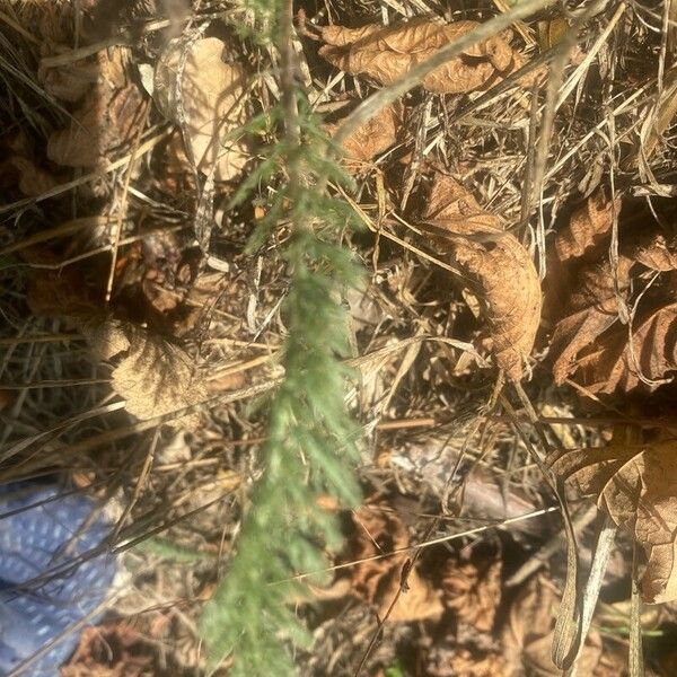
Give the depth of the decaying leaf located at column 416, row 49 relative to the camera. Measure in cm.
34.3

